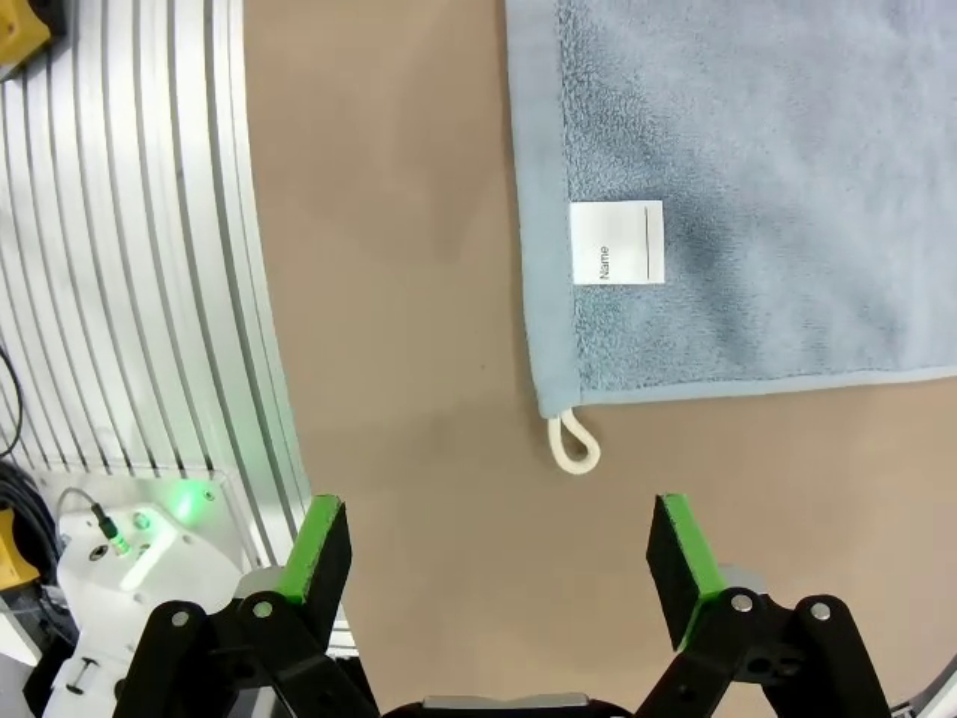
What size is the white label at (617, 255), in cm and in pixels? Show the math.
Real size ~ 3.1 cm
Edges: (616, 202), (618, 285)
Size in the image = sqrt((618 - 616)**2 + (285 - 202)**2) = 83 px
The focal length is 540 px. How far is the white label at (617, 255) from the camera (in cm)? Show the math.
Distance = focal length * real size / size in the image = 540 * 3.1 / 83 = 20.2 cm
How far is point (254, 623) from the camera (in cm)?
8.7
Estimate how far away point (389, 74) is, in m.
0.17
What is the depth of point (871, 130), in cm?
17.3
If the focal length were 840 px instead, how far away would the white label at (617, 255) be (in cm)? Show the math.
Distance = focal length * real size / size in the image = 840 * 3.1 / 83 = 31.4 cm
